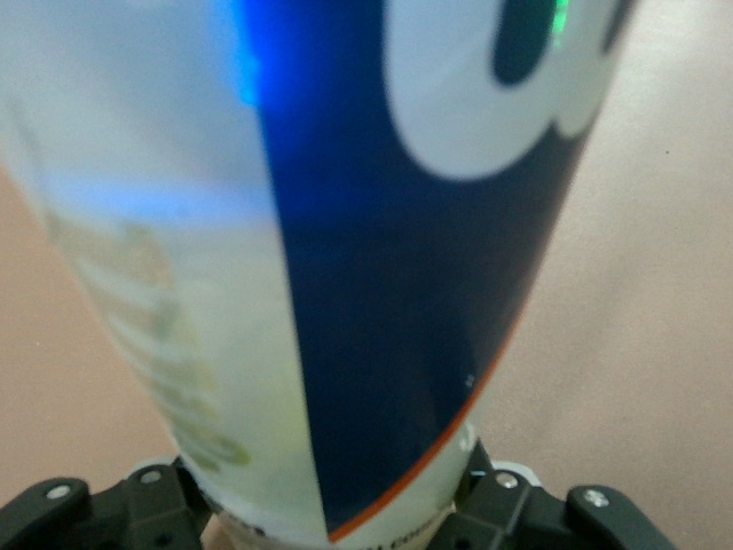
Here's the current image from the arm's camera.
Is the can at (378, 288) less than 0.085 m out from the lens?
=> Yes
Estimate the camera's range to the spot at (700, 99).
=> 43.9 cm
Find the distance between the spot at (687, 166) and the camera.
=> 34.9 cm
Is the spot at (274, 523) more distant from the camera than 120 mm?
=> No
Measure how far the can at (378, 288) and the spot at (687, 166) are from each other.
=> 39.4 cm
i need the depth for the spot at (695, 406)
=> 20.1 cm
